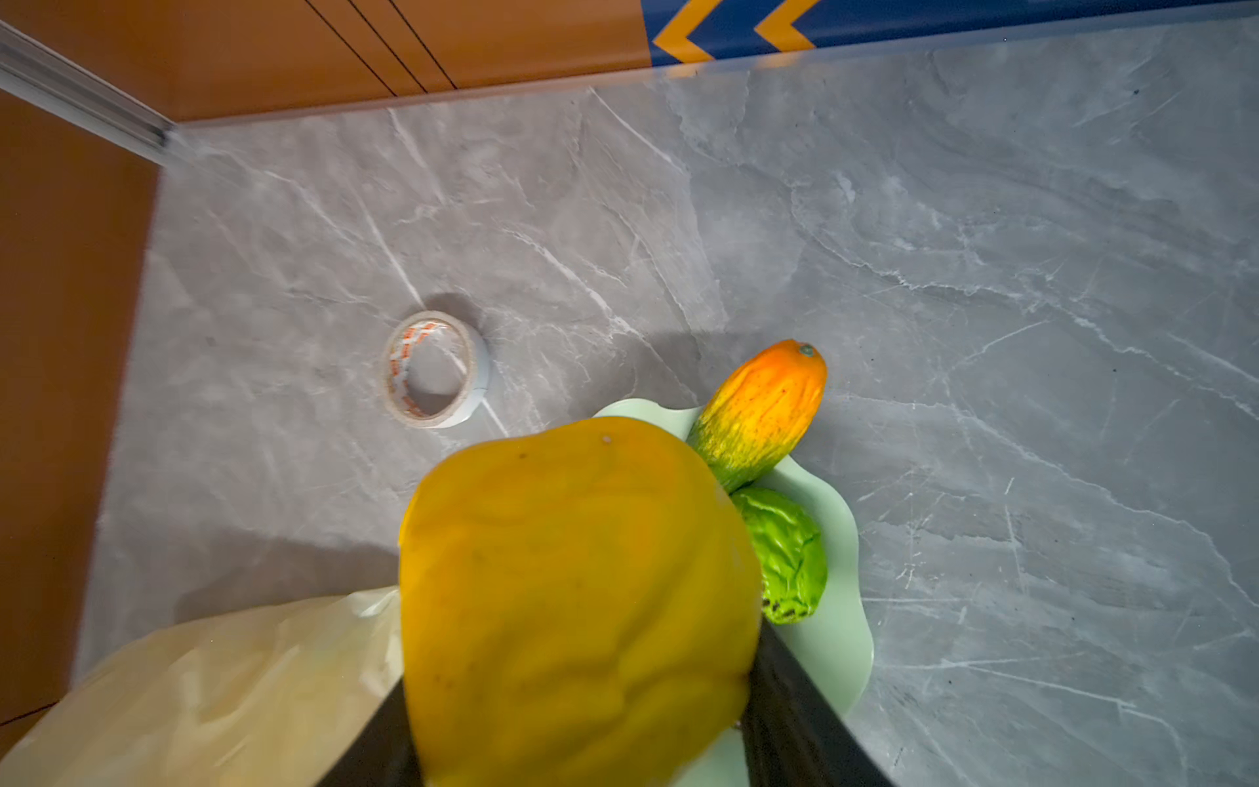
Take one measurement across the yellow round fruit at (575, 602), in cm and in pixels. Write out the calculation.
Physical size ≈ 6.2 cm
Endpoints: (402, 602), (759, 602)
Size in the image = 759 - 402 = 357 px
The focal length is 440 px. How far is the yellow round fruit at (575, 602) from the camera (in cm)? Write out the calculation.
Distance = focal length · physical size / size in the image = 440 · 6.2 / 357 = 7.6 cm
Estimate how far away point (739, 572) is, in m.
0.081
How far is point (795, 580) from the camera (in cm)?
22.8
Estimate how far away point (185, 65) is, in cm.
44.9
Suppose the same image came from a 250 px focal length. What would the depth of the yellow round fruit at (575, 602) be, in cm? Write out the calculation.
Distance = focal length · physical size / size in the image = 250 · 6.2 / 357 = 4.3 cm
